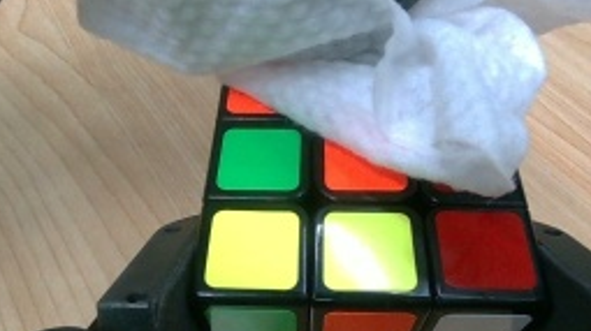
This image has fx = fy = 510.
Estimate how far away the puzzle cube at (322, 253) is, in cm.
7.2
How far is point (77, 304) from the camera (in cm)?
16.3
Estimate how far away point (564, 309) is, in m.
0.070
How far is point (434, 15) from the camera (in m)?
0.088
